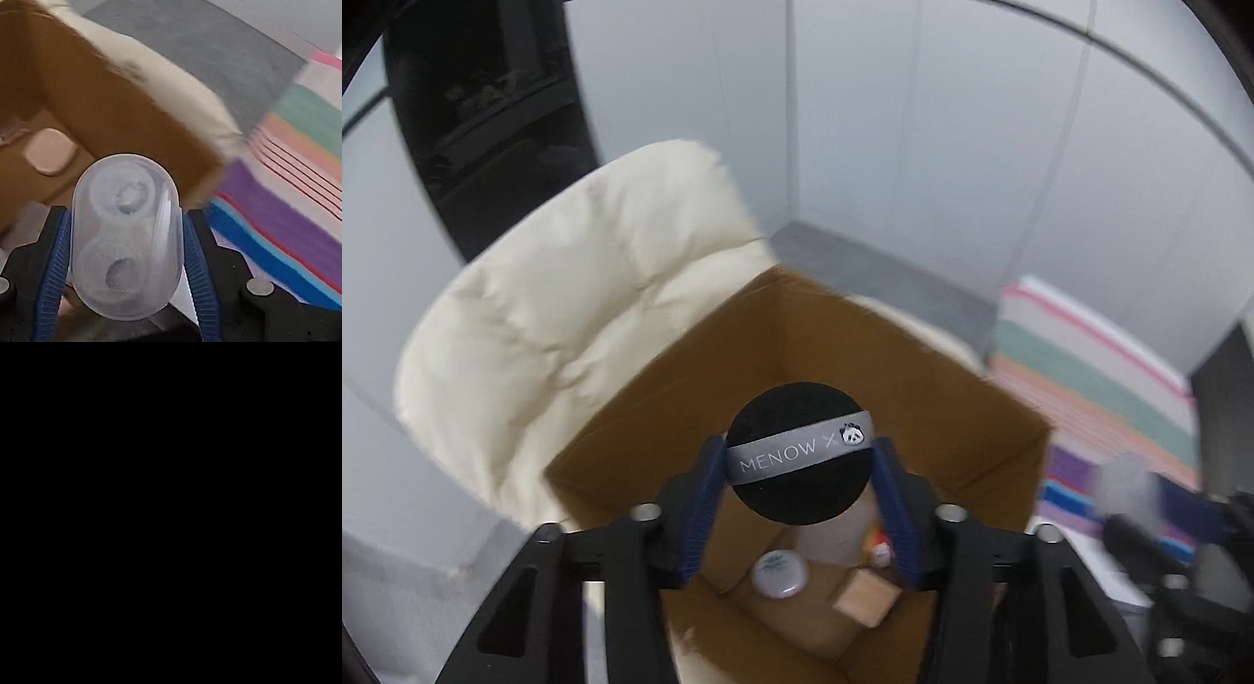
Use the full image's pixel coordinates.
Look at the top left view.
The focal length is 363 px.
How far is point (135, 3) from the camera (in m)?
1.373
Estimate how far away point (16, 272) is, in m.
0.084
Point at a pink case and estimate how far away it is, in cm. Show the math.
Pixel: (52, 150)
Opposite edges: (35, 169), (64, 133)
Apparent size = sqrt((64 - 35)^2 + (169 - 133)^2) = 46 px
Real size: about 6.4 cm
Distance from the camera = focal length * real size / apparent size = 363 * 6.4 / 46 = 50.5 cm
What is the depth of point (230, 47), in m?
1.212
